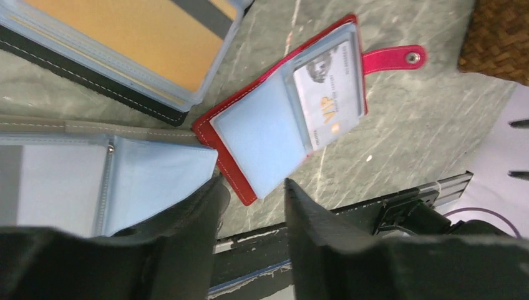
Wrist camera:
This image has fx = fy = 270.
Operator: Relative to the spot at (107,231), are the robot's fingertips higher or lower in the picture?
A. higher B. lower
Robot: A
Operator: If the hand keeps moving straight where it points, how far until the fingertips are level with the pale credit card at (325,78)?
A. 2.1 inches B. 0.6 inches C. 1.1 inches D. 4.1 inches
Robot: D
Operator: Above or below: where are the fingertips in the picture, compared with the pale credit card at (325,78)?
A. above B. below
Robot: B
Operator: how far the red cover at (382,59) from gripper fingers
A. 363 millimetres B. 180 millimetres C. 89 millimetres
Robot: B
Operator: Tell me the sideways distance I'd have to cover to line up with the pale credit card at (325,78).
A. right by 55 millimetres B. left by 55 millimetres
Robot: A
